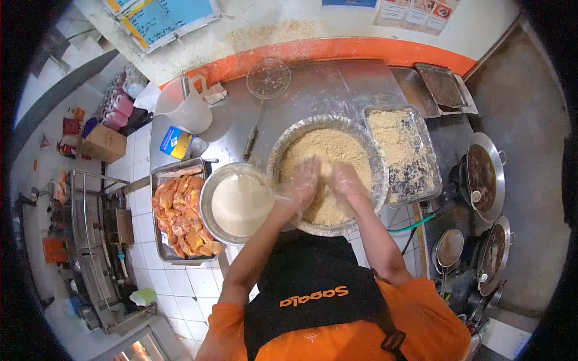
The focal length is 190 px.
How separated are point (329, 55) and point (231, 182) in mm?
673

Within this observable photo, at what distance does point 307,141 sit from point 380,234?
34.5 centimetres

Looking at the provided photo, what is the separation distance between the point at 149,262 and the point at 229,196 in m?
1.747

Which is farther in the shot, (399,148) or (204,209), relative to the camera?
(399,148)

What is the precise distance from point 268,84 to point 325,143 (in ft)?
1.138

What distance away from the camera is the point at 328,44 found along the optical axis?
0.599m

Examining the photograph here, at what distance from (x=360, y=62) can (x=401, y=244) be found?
1.355m

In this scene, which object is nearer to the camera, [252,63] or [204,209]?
[204,209]

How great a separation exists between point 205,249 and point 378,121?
771 mm

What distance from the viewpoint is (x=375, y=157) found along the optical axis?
1.709 feet

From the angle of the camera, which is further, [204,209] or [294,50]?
[294,50]

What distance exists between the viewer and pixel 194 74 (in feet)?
1.849

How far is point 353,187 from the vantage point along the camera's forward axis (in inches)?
16.75

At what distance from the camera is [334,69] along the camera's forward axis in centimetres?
69.0

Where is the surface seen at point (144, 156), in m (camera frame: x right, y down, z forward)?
(-1.732, -0.278, 1.607)

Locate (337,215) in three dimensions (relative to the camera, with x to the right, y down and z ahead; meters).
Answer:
(0.128, 0.103, 0.524)

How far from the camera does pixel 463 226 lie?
639mm

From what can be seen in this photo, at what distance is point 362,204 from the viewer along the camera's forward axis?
1.307 ft

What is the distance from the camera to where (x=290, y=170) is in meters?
0.539

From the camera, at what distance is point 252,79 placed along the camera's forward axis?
2.136 ft

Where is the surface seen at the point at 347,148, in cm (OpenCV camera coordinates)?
(17.4, -10.4, 57.2)
